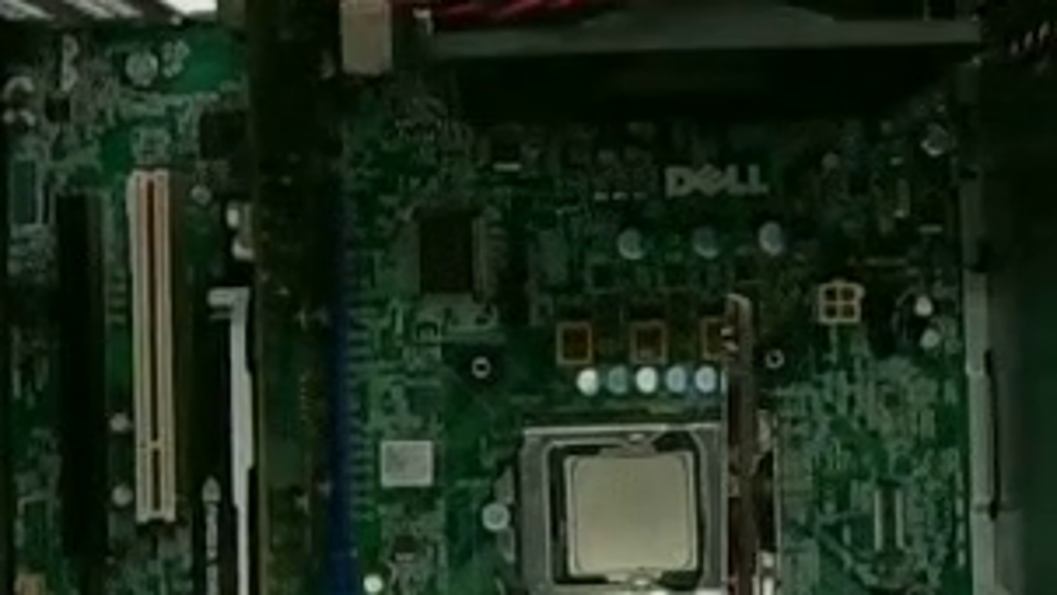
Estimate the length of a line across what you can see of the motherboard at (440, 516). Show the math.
Actual size ≈ 24.3 cm
Edge pixels: (17, 515), (969, 519)
Apparent size = √((969 − 17)² + (519 − 515)²) = 952 px
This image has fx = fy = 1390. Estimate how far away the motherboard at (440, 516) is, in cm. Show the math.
Distance from the camera = focal length × actual size / apparent size = 1390 × 24.3 / 952 = 35.5 cm
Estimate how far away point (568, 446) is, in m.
0.351
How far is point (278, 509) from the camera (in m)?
0.289
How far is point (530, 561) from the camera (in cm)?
35.0
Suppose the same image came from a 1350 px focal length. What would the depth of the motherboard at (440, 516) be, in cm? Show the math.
Distance from the camera = focal length × actual size / apparent size = 1350 × 24.3 / 952 = 34.5 cm
